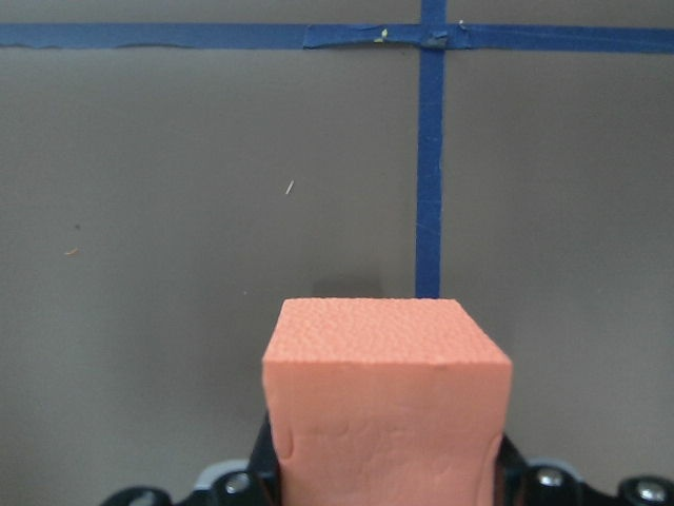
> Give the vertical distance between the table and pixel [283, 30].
Its height is 0.0 centimetres.
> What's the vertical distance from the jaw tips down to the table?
The drop is 3.7 centimetres.
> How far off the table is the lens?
The camera is at 19.4 centimetres.
